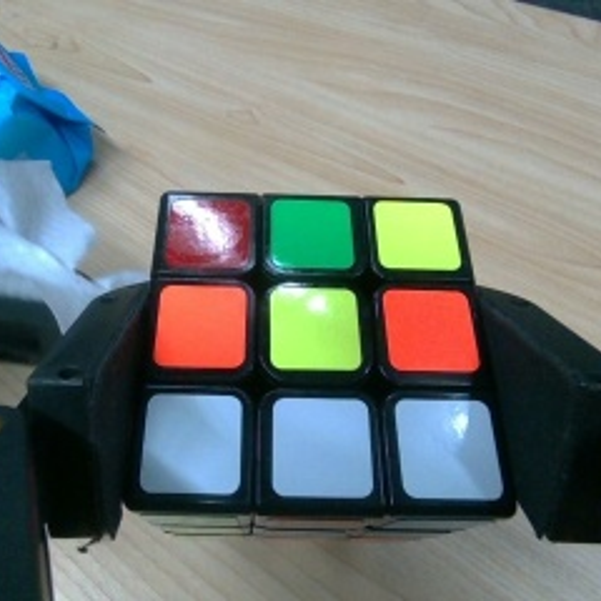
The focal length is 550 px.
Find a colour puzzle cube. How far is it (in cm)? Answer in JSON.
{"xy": [316, 431], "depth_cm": 7.3}
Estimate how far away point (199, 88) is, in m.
0.335
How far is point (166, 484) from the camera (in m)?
0.072
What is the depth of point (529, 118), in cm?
29.2
